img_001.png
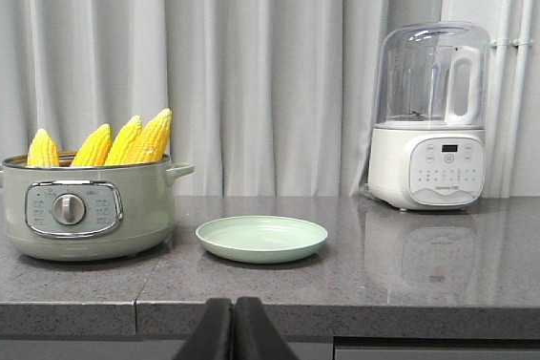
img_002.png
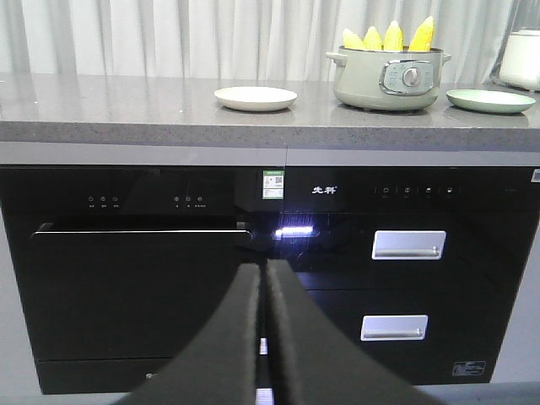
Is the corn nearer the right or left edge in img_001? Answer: Left
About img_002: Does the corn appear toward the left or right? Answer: Right
